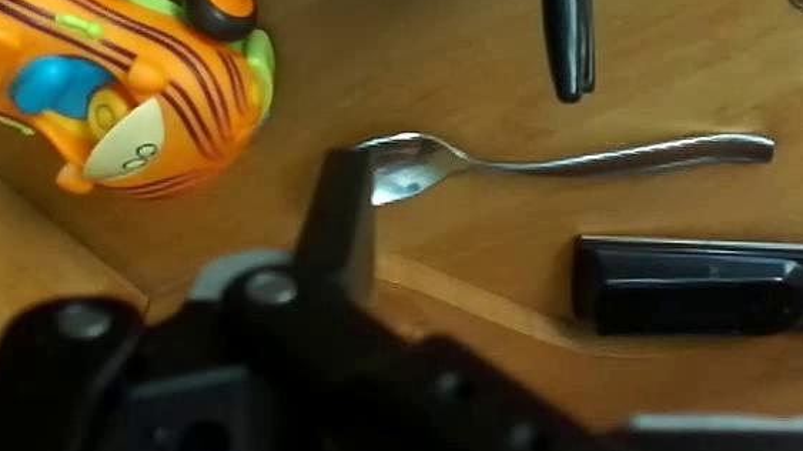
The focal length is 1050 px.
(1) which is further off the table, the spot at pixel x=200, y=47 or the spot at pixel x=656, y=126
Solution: the spot at pixel x=200, y=47
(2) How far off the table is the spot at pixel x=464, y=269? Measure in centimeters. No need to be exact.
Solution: 0 cm
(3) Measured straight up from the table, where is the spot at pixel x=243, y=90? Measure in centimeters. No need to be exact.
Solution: 4 cm
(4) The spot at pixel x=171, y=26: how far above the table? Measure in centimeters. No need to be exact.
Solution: 3 cm
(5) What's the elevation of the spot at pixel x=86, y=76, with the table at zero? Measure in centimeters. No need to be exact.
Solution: 5 cm
